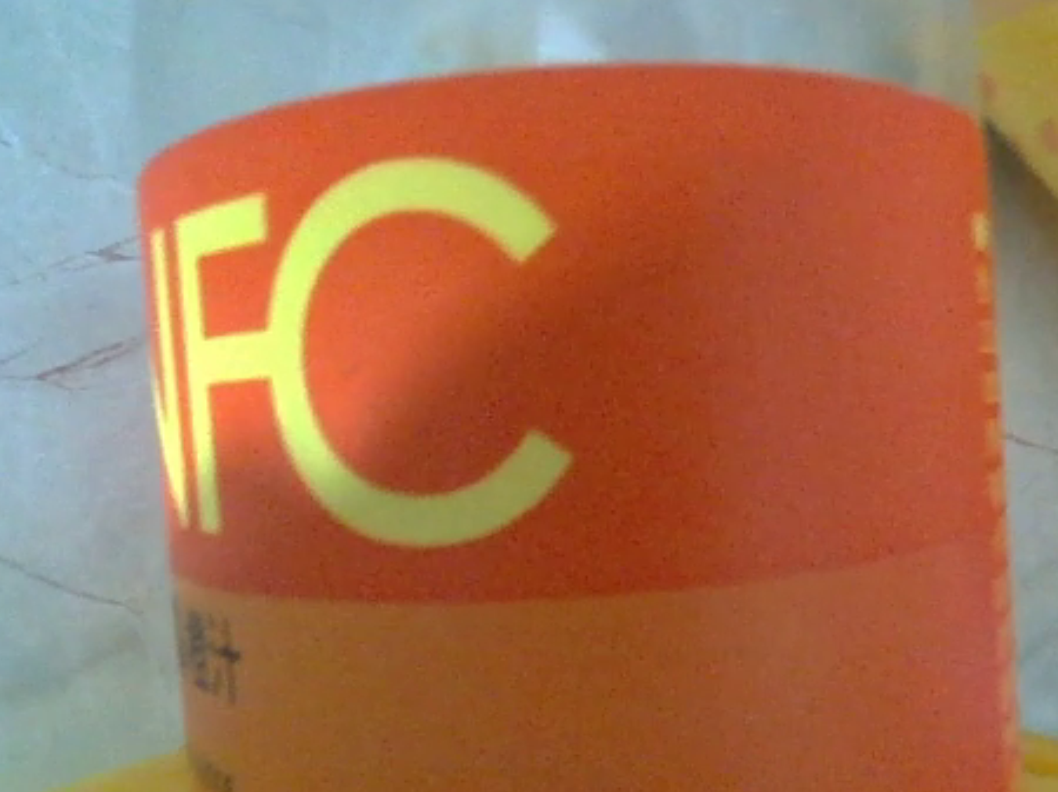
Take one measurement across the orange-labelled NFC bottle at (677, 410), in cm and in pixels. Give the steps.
Actual span ≈ 5.1 cm
Edge pixels: (162, 430), (996, 399)
Span in pixels = √((996 - 162)² + (430 - 399)²) = 835 px
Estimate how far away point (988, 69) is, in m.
0.087
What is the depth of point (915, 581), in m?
0.051
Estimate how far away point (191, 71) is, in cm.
8.6
